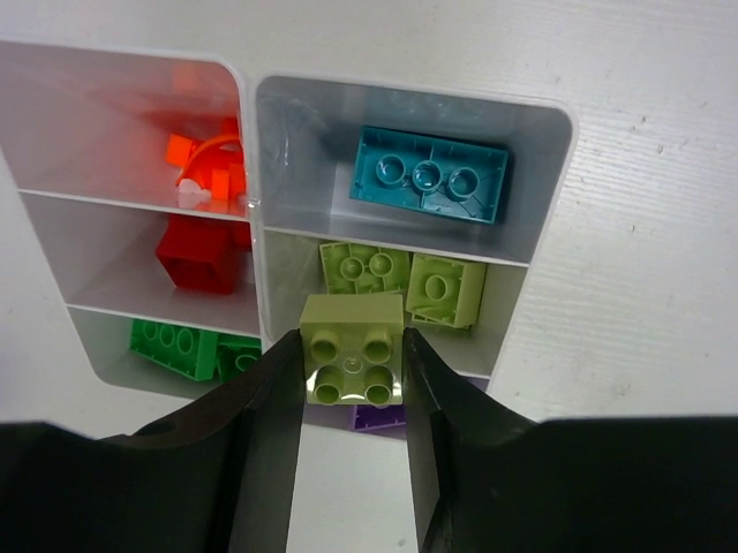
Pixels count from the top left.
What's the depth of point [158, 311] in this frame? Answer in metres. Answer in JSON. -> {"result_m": 0.205}
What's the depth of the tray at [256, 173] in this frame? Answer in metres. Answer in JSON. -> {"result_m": 0.148}
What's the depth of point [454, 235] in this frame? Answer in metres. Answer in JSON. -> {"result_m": 0.244}
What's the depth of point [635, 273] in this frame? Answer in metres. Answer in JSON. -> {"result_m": 0.258}
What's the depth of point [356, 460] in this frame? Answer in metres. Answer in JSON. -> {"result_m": 0.297}
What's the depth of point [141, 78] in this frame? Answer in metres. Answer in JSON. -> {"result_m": 0.166}
